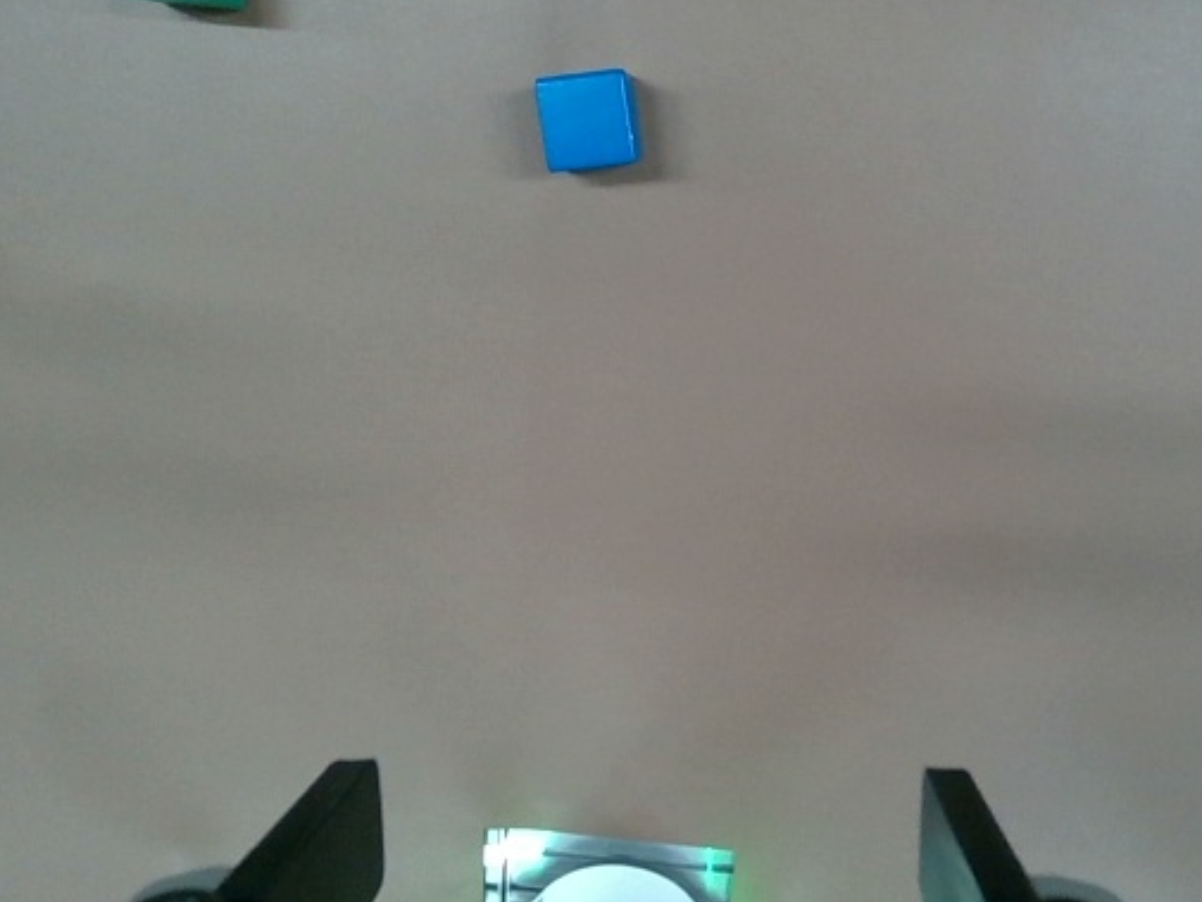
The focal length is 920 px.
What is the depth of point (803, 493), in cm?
62.6
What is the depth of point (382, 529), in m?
0.637
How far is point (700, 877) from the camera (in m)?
0.732
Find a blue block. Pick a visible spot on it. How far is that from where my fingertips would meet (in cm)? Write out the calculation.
Where the fingertips would meet: pixel (661, 788), depth ≈ 16.4 cm
Blue block: pixel (586, 110), depth ≈ 50.8 cm
Ahead = object depth - fingertip depth = 50.8 - 16.4 = 34.4 cm
Right of the fingertips ≈ -6.4 cm
Down from the fingertips ≈ -24.9 cm
Straight-line distance = √(ahead² + right² + down²) = √(34.4² + (-6.4)² + (-24.9)²) = 42.9 cm
